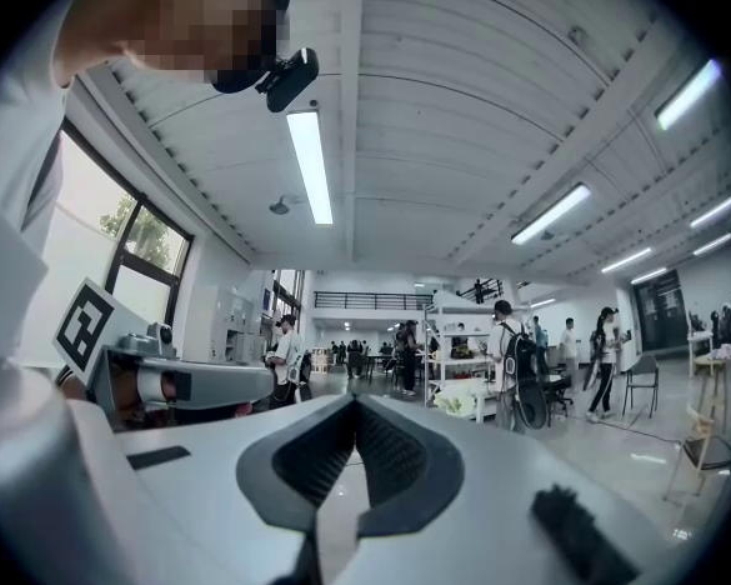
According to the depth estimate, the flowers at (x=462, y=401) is 0.55 m from the camera.
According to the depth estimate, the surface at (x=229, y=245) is 2.63 m from the camera.
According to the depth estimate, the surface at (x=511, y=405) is 1.43 m from the camera.
